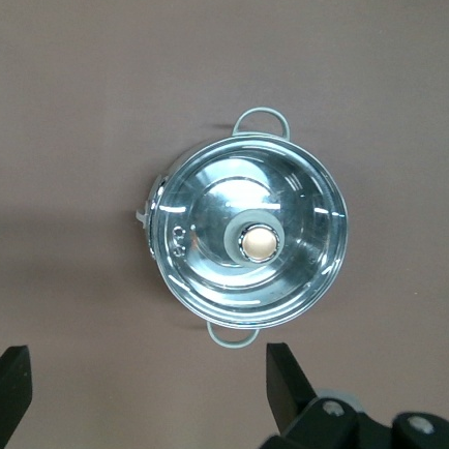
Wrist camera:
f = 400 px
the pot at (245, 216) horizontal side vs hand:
Right
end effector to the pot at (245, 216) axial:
30.3 cm
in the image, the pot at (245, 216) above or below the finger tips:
Above
